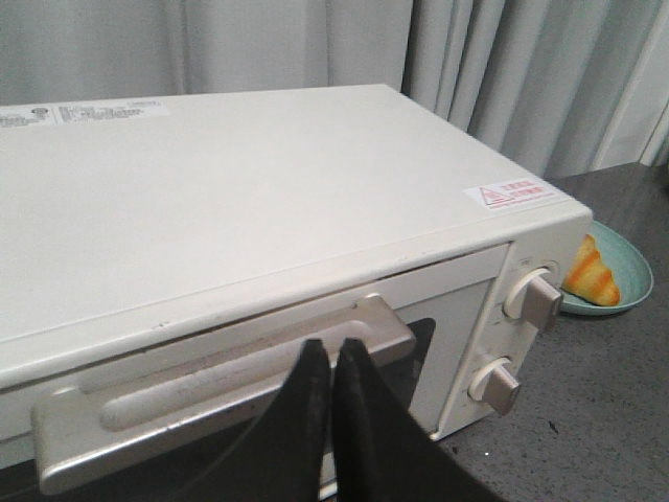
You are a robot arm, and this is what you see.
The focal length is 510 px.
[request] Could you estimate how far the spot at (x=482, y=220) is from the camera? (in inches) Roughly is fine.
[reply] The depth is 10 inches.
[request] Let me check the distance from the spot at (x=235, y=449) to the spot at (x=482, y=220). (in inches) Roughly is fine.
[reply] Around 8 inches, point to point.
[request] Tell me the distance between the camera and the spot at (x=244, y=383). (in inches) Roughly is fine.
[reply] Around 7 inches.
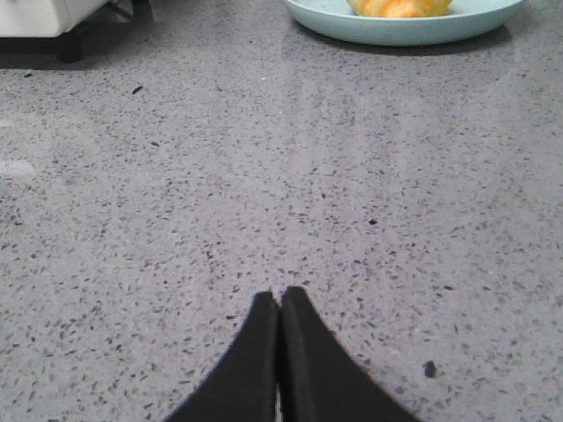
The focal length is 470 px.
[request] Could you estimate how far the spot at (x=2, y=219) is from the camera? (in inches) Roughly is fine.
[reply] The depth is 9 inches.
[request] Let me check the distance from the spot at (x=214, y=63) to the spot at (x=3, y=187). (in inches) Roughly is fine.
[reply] Around 7 inches, point to point.
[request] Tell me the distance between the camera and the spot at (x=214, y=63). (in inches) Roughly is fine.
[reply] Around 14 inches.
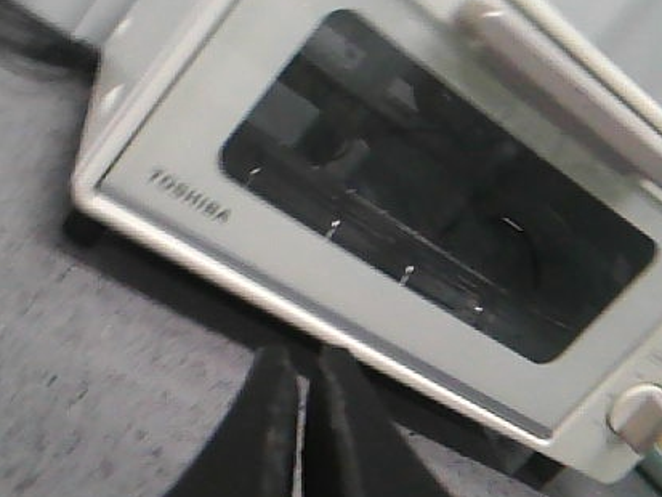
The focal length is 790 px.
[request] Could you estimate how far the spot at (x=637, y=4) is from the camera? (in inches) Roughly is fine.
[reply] The depth is 25 inches.
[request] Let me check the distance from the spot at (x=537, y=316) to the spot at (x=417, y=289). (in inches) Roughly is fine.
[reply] Around 3 inches, point to point.
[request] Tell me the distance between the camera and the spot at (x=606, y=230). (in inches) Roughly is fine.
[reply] Around 16 inches.
